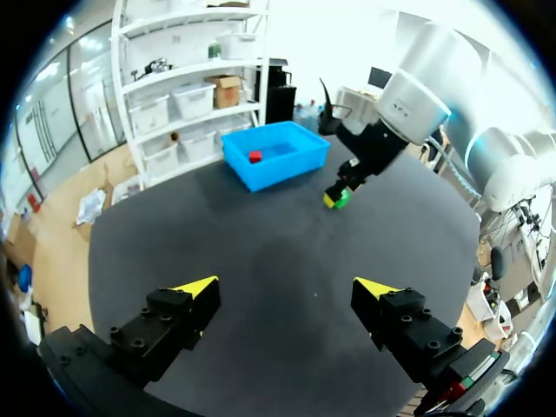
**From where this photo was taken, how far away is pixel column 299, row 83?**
72.9 in.

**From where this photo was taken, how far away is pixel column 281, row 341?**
8.1 in.

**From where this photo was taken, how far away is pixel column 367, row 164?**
10.1 in.

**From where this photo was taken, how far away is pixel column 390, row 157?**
9.0 in.

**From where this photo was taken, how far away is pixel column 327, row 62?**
70.4 in.

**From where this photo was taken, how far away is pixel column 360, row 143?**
9.9 in.

